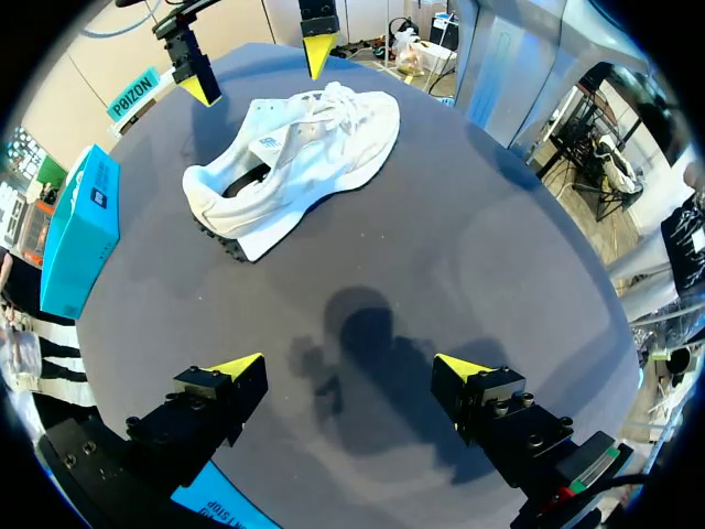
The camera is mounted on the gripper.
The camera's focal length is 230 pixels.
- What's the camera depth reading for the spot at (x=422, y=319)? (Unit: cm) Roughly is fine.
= 23
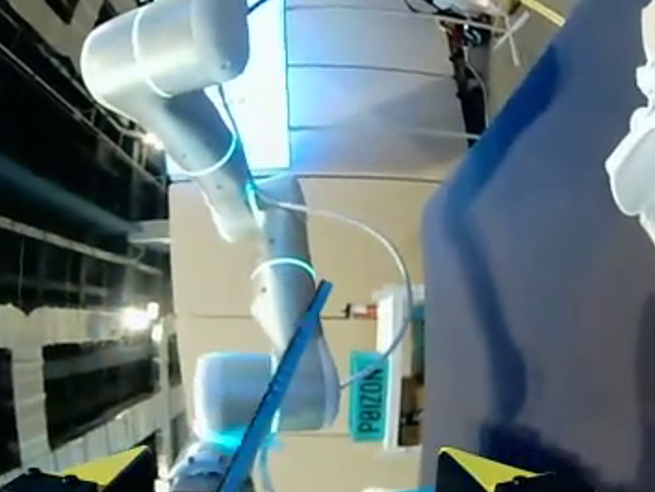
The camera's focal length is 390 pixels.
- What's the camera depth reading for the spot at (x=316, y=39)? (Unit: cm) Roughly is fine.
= 237
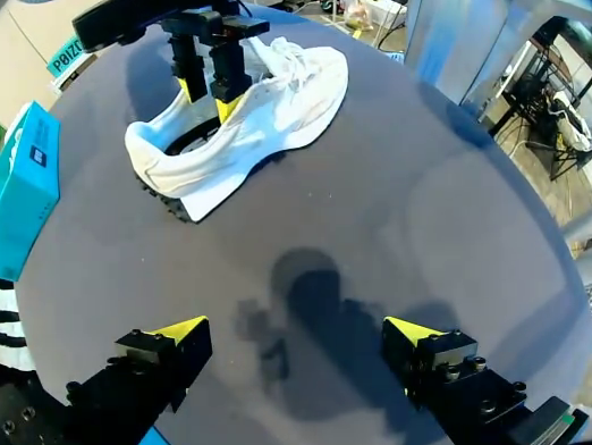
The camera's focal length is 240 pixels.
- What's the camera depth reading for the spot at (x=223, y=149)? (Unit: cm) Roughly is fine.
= 20
